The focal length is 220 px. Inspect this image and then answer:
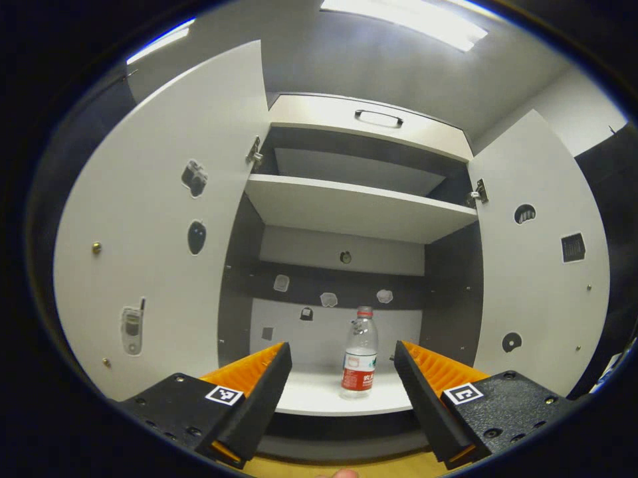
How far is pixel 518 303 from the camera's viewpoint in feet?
0.695

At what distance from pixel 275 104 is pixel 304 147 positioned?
0.158 meters

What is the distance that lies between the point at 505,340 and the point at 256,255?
0.587m

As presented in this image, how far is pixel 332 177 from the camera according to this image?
615 mm

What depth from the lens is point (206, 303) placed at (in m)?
0.260

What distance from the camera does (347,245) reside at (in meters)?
0.574

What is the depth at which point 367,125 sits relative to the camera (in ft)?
1.355

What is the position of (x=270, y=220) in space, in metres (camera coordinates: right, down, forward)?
(-0.127, -0.054, 0.548)

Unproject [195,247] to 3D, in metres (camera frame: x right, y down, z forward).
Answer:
(-0.151, 0.012, 0.227)

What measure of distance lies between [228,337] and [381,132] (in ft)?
1.902

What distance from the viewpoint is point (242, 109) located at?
25.0cm

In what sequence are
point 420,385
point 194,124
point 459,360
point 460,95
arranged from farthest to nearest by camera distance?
point 460,95, point 459,360, point 194,124, point 420,385

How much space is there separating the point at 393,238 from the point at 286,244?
0.299 meters

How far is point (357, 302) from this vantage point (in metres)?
0.541

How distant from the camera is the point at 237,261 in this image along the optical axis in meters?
0.395

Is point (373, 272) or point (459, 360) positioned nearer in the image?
point (459, 360)

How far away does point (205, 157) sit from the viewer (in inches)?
8.16

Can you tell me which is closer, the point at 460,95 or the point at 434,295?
the point at 434,295

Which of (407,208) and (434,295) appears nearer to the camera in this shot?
(407,208)

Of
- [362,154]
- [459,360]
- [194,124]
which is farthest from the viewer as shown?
[362,154]

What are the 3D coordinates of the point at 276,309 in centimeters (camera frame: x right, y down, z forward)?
(-11.5, 20.9, 52.3)

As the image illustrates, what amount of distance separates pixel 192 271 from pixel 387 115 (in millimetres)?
539

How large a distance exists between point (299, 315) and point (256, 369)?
0.445m
